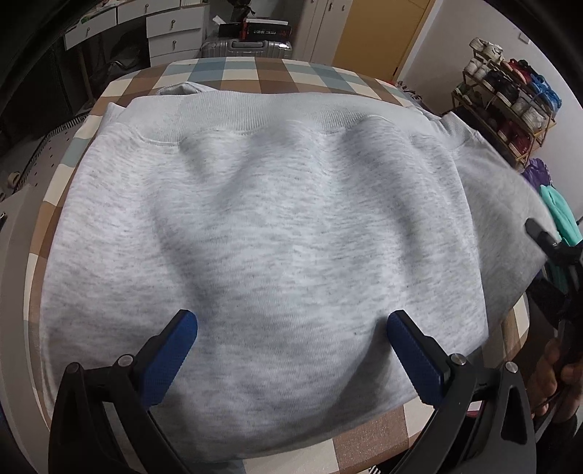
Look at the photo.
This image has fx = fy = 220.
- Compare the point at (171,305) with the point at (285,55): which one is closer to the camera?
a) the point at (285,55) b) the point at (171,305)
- b)
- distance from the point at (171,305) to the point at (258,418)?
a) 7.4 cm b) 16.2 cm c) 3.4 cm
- a)
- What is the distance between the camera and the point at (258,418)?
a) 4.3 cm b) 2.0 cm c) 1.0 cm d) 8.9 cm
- d)
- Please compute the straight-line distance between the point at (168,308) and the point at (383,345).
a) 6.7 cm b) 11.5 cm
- b)
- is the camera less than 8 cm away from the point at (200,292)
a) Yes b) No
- b)
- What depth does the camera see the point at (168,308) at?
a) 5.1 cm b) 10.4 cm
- b)
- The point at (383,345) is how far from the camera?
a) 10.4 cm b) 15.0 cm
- a)
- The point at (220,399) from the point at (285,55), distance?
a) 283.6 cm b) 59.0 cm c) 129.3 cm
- c)
